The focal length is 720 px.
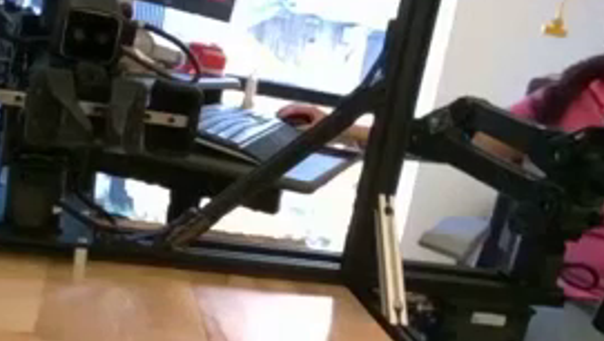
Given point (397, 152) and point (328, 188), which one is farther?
point (328, 188)

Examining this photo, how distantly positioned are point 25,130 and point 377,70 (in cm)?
40.9

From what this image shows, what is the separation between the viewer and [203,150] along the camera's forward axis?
1.058m

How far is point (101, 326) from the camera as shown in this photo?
0.595 m

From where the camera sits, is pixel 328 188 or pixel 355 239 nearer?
pixel 355 239

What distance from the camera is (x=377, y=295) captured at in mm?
782

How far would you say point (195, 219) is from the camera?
787mm

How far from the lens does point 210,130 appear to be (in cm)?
108.7

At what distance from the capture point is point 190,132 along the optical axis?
62.4 cm

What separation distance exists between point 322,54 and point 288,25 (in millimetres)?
187

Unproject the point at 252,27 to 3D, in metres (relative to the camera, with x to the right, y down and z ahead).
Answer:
(-0.207, -0.582, 3.100)

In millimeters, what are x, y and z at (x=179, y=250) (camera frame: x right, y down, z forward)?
(-135, 89, 784)

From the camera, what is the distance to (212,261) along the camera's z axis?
79.1 centimetres

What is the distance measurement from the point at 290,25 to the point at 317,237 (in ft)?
7.444

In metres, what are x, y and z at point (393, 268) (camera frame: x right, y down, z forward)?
(0.097, 0.106, 0.773)

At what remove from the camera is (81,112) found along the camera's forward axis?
0.569 meters

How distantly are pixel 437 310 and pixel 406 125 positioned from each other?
21.9cm

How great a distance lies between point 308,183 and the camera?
2.967ft

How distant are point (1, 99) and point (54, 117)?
4.6cm

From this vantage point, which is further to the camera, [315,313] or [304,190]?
[304,190]

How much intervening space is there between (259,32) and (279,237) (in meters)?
2.295
